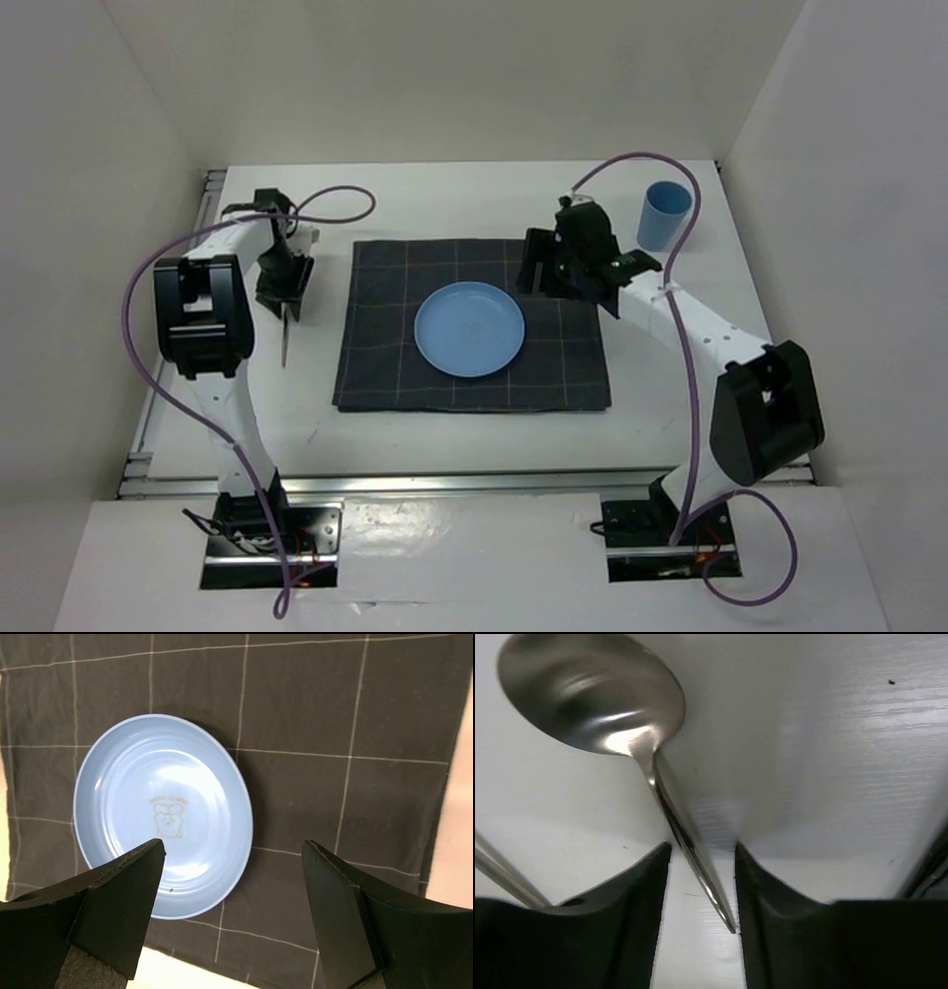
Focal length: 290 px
Check the distance from my fingertips to the plate at (163,815). Measure in inches.
=> 6.8 inches
